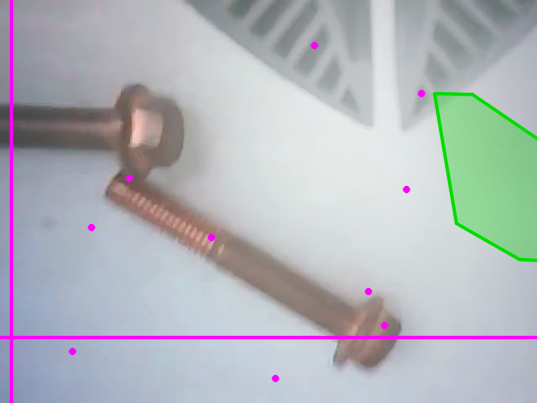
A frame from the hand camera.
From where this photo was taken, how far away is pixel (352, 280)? 186 mm.
